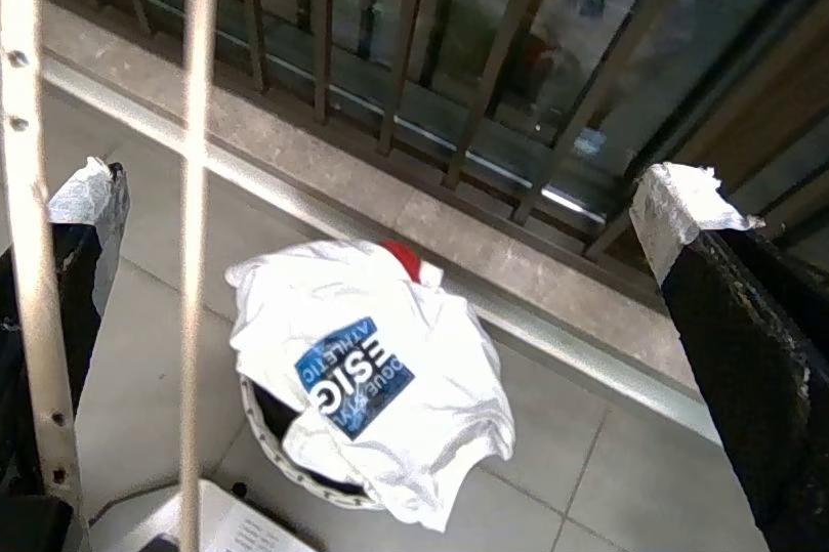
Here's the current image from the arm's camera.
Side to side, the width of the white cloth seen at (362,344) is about 313 mm.
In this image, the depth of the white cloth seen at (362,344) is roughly 974 mm.
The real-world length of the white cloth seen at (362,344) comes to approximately 451 mm.
